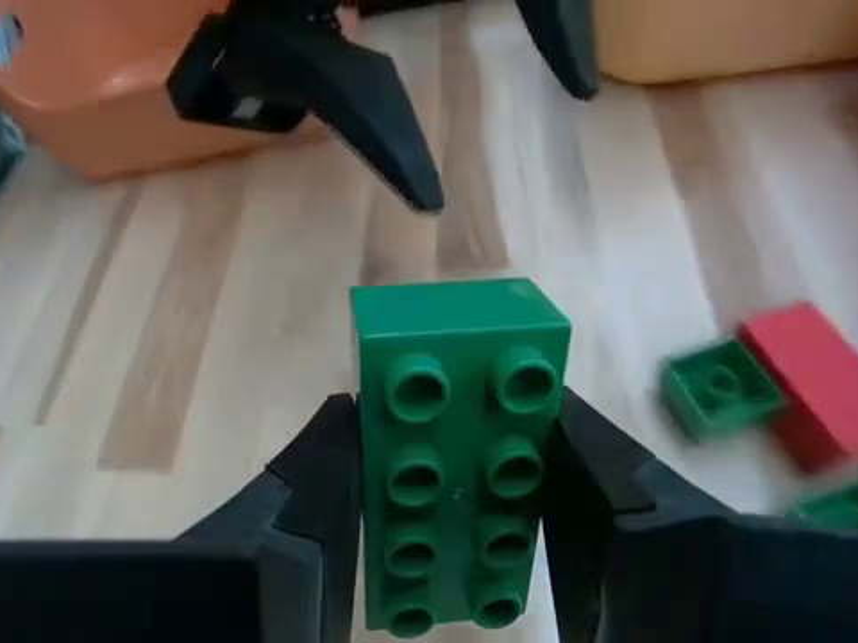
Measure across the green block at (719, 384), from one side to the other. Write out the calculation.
Real size ≈ 3.5 cm
Edge pixels: (707, 348), (736, 430)
Size in the image = √((736 − 707)² + (430 − 348)²) = 87 px
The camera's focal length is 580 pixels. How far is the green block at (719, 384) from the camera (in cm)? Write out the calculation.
Depth = focal length × real size ÷ size in the image = 580 × 3.5 ÷ 87 = 23.3 cm
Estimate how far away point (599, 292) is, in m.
0.29
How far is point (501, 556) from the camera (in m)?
0.09
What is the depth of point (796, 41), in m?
0.33
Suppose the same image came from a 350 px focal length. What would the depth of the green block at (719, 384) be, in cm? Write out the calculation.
Depth = focal length × real size ÷ size in the image = 350 × 3.5 ÷ 87 = 14.1 cm
